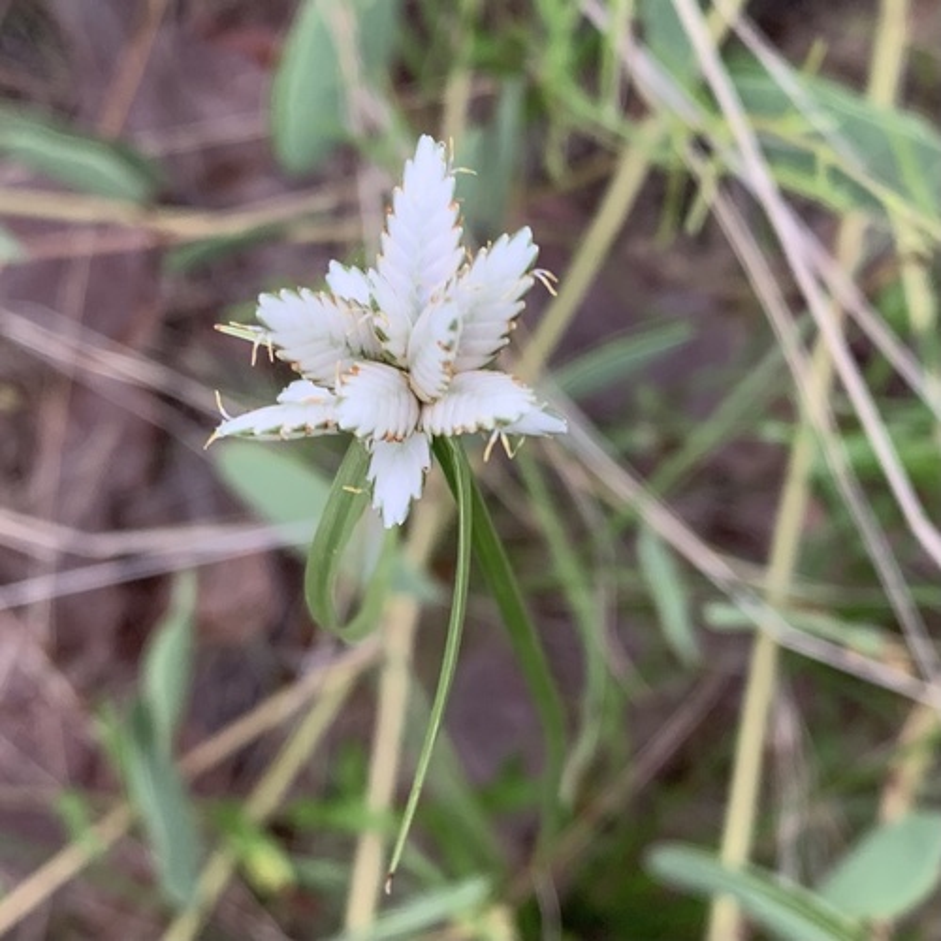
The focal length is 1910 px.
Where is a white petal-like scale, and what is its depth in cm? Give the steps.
Location: (418, 236)
Endpoints: (405, 317), (435, 142)
Apparent span = sqrt((435 - 405)^2 + (317 - 142)^2) = 178 px
Actual span: about 1.2 cm
Distance from the camera = focal length * actual span / apparent span = 1910 * 1.2 / 178 = 12.9 cm
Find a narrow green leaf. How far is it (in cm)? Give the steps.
Location: (454, 627)
Endpoints: (390, 876), (462, 450)
Apparent span = sqrt((462 - 390)^2 + (876 - 450)^2) = 432 px
Actual span: about 3.0 cm
Distance from the camera = focal length * actual span / apparent span = 1910 * 3.0 / 432 = 13.3 cm
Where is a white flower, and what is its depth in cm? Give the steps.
Location: (403, 343)
Endpoints: (347, 430), (520, 230)
Apparent span = sqrt((520 - 347)^2 + (430 - 230)^2) = 264 px
Actual span: about 1.8 cm
Distance from the camera = focal length * actual span / apparent span = 1910 * 1.8 / 264 = 13.0 cm
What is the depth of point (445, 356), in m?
0.13
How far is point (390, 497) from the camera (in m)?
0.13
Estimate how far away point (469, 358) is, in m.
0.13
